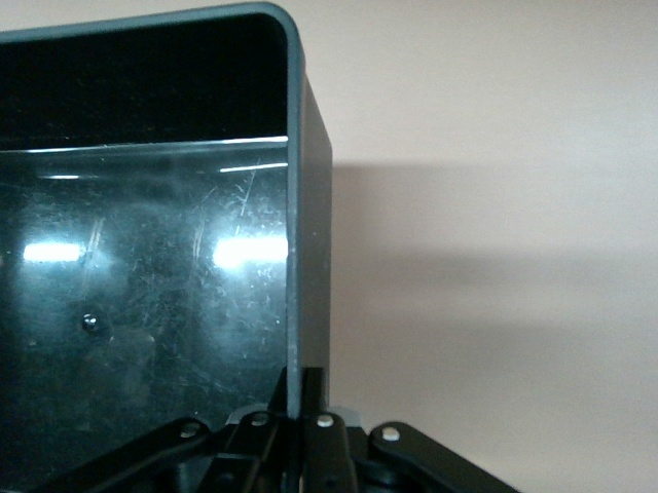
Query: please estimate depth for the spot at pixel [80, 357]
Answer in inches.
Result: Looks like 9.3 in.
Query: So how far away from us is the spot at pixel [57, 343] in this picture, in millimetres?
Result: Its depth is about 238 mm.
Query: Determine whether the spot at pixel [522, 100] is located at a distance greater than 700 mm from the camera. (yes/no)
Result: no
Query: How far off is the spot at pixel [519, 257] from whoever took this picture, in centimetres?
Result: That's 34.4 cm.
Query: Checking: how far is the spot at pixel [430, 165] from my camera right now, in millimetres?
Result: Estimated at 342 mm.
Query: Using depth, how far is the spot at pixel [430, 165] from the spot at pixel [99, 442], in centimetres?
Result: My estimate is 31.0 cm.
